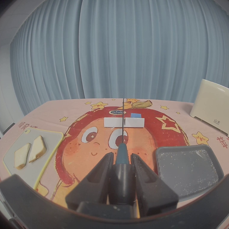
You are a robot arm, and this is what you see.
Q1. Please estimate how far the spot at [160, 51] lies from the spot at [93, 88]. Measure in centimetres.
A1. Roughly 89.3 cm.

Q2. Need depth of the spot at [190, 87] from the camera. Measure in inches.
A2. 26.1 in.

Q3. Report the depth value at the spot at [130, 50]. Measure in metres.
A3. 0.647 m.

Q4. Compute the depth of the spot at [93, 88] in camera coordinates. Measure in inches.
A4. About 37.5 in.

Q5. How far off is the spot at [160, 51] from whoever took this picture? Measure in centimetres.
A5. It's 57.7 cm away.

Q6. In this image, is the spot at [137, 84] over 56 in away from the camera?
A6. no

